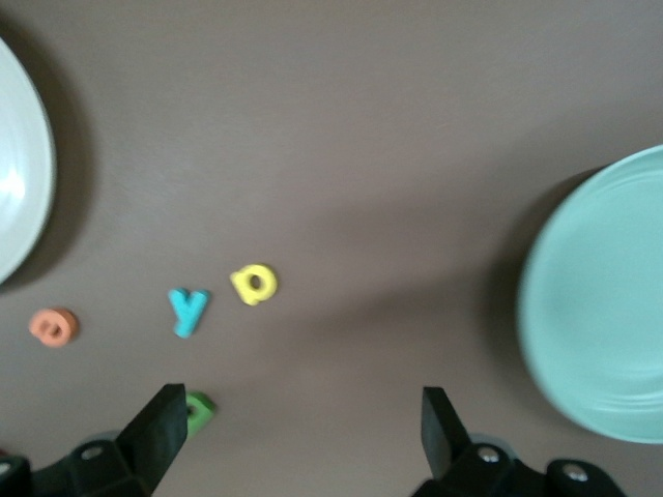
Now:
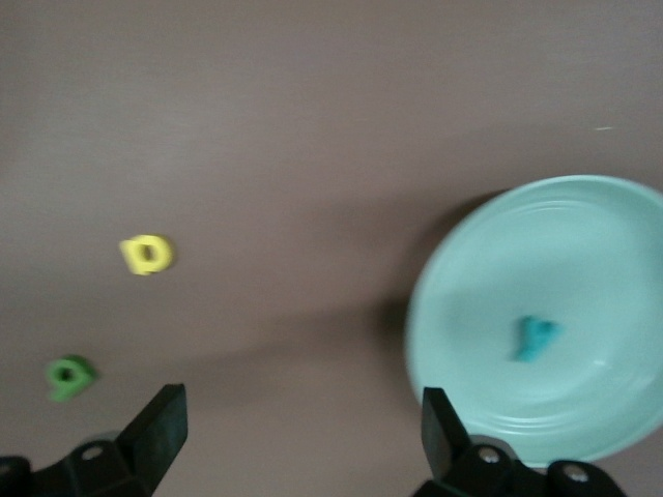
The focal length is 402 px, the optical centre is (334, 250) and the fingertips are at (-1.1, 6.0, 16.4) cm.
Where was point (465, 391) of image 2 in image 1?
[579, 375]
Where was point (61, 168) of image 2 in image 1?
[166, 214]
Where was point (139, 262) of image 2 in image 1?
[250, 292]
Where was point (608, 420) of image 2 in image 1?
out of view
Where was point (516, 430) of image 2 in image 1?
[633, 408]
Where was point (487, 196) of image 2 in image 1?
[577, 178]
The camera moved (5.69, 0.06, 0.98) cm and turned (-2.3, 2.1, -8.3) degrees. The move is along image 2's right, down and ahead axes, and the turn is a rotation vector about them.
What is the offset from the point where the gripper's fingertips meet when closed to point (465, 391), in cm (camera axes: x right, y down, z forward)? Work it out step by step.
Match in image 1: (579, 375)
Lens distortion: small
With the camera's turn undone = (579, 375) rotated by (2.3, -2.1, 8.3) degrees = (538, 387)
Parallax in x = 538 − 465 = 73 px
Pixels from centre = 538 − 334 = 204 px
Depth = (focal length × move right − pixels from centre × move ahead) ÷ parallax = (402 × 5.69 − 204 × 0.98) ÷ 73 = (2287.38 − 199.92) ÷ 73 = 2087.46 ÷ 73 = 28.6 cm
Right of the camera ≈ 9.4 cm
Down from the camera ≈ 10.2 cm
From the fingertips = (right, down, depth) − fingertips = (9.4, 10.2, 28.6) − (-1.1, 6.0, 16.4) = (10.5, 4.2, 12.2) cm
Between the fingers? no
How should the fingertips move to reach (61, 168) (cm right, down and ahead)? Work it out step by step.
Match in image 1: (166, 214)
Lens distortion: small
With the camera's turn undone = (166, 214) rotated by (2.3, -2.1, 8.3) degrees = (156, 171)
Parallax in x = 156 − 61 = 95 px
Pixels from centre = 156 − 334 = -178 px
Depth = (focal length × move right − pixels from centre × move ahead) ÷ parallax = (402 × 5.69 − (-178) × 0.98) ÷ 95 = (2287.38 − (-174.44)) ÷ 95 = 2461.82 ÷ 95 = 25.9 cm
Right of the camera ≈ -17.8 cm
Down from the camera ≈ -5.3 cm
From the fingertips = (right, down, depth) − fingertips = (-17.8, -5.3, 25.9) − (-1.1, 6.0, 16.4) = (-16.7, -11.3, 9.5) cm
Between the fingers? no
